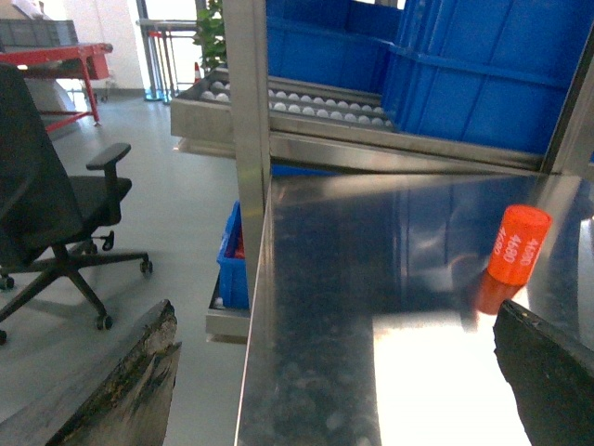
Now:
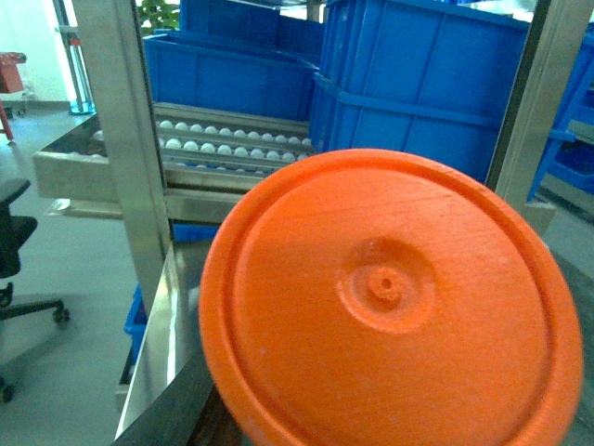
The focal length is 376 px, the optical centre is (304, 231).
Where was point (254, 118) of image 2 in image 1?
[331, 89]
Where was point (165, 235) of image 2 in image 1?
[266, 170]
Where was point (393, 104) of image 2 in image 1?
[468, 64]
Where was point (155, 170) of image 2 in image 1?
[265, 113]
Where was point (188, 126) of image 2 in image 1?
[274, 93]
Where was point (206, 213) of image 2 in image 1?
[302, 153]
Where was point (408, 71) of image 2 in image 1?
[484, 34]
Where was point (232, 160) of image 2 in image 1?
[315, 119]
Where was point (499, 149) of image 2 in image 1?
[567, 105]
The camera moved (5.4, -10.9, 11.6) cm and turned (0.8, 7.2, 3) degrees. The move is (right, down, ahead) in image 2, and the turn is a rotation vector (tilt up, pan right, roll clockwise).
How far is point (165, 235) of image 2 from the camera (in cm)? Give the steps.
In image 1: (266, 170)
Lens distortion: small
With the camera's turn undone = (266, 170) rotated by (-0.8, -7.2, -3) degrees = (214, 177)
Parallax in y = 177 - 235 = -58 px
Pixels from centre = 177 - 231 = -54 px
Depth = (focal length * move down - pixels from centre * move ahead) / parallax = (376 * (-10.9) - (-54) * 11.6) / (-58) = (-4098.4 - (-626.4)) / (-58) = -3472 / (-58) = 59.9 cm
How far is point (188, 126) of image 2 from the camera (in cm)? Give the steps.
In image 1: (274, 93)
Lens distortion: small
With the camera's turn undone = (274, 93) rotated by (-0.8, -7.2, -3) degrees = (219, 99)
Parallax in x = 219 - 188 = 31 px
Pixels from centre = 219 - 304 = -85 px
Depth = (focal length * move right - pixels from centre * move ahead) / parallax = (376 * 5.4 - (-85) * 11.6) / 31 = (2030.4 - (-986)) / 31 = 3016.4 / 31 = 97.3 cm
